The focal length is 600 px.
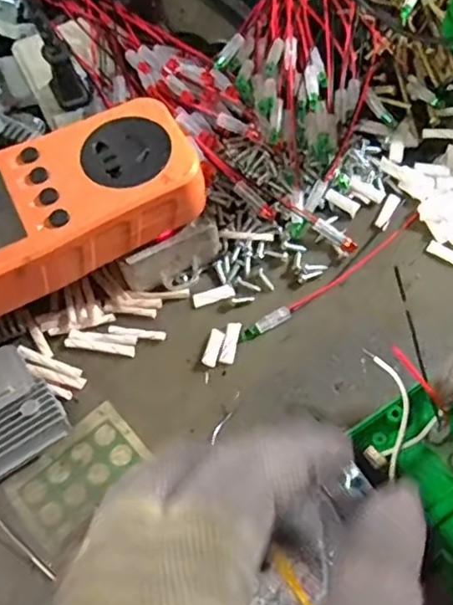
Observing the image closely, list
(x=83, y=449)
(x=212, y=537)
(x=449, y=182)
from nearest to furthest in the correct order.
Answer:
(x=212, y=537) → (x=83, y=449) → (x=449, y=182)

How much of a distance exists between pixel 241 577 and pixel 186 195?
0.595 feet

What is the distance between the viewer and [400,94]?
1.195 ft

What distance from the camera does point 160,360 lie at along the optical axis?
0.303 metres

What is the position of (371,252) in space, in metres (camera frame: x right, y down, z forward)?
(0.080, -0.027, 0.330)

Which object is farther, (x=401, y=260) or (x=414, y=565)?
(x=401, y=260)

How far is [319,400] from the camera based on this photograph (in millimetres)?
287

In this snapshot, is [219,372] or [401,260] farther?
[401,260]

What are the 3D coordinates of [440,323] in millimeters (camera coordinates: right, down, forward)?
(110, 11, 305)

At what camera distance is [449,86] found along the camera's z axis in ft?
1.254

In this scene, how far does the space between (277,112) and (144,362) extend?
159 mm

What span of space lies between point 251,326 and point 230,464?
153 mm

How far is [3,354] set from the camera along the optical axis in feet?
0.957

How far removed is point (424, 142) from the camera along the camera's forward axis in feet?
1.172

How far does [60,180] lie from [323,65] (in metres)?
0.173

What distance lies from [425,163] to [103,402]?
0.744 feet

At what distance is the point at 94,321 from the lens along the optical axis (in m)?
0.309

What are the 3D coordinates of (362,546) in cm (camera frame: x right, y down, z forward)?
(3.4, 6.2, 14.9)

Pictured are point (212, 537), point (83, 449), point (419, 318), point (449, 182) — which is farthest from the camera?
point (449, 182)

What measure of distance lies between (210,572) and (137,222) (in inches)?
6.90

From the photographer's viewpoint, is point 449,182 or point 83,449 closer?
point 83,449

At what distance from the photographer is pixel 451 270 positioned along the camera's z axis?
322mm

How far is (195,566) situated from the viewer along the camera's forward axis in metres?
0.133
